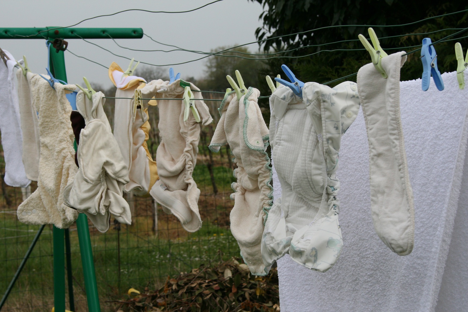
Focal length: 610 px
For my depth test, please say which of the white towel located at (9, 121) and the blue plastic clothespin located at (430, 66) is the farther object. The white towel.
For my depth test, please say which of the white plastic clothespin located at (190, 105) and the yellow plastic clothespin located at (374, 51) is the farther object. The white plastic clothespin.
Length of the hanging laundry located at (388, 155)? 29.3 centimetres.
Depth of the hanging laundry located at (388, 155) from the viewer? 92.8 centimetres.
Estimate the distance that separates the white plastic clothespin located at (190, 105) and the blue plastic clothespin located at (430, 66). 54.5 centimetres.
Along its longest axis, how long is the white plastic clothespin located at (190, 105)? 8.0 centimetres.
